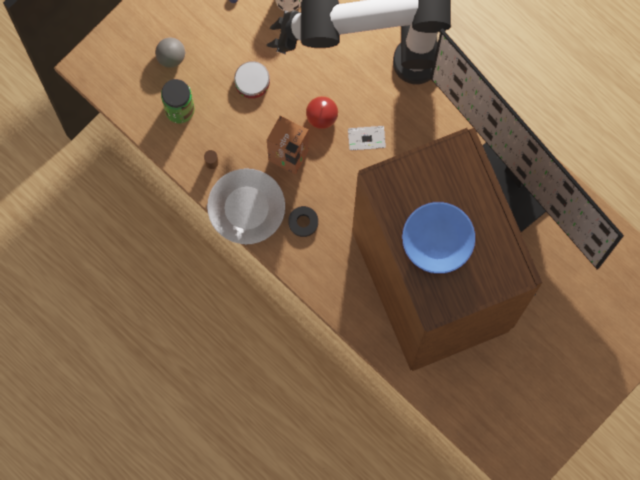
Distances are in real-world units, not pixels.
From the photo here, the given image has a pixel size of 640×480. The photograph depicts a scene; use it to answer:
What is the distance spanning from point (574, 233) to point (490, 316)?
0.407m

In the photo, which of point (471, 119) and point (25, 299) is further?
point (25, 299)

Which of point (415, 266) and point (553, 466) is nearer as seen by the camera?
point (415, 266)

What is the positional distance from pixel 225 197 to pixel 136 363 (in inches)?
38.45

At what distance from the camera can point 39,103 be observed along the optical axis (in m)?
5.650

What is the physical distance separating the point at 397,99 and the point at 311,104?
217 millimetres

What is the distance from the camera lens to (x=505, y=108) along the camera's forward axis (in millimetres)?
4263

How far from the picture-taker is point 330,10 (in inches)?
170.61

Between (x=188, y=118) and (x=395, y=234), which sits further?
(x=188, y=118)

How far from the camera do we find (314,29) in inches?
170.07

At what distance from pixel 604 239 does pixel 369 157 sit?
0.669 metres

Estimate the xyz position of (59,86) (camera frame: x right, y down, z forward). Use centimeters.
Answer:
(-68.2, -40.2, 516.9)

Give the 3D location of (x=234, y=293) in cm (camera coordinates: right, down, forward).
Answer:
(-24.0, 15.0, 554.2)

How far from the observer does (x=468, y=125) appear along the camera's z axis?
15.499 feet

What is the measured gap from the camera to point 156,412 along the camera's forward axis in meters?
5.473

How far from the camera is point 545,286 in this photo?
4646 mm

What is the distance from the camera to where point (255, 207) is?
467.7 centimetres
